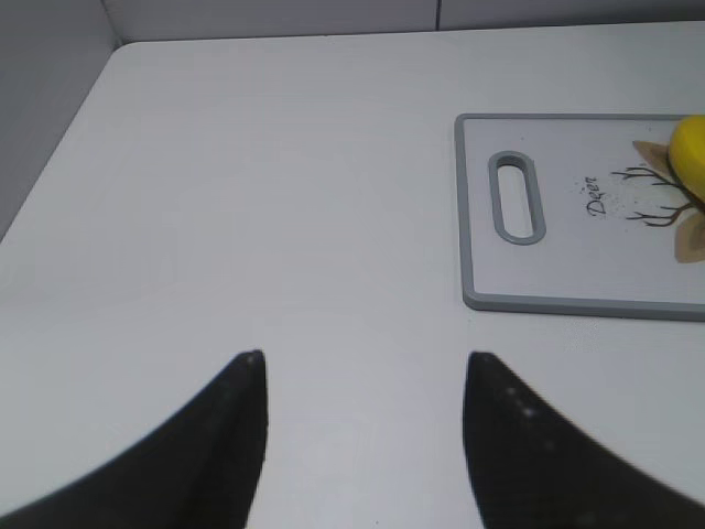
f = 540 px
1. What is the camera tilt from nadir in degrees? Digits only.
38
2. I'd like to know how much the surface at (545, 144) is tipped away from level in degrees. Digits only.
0
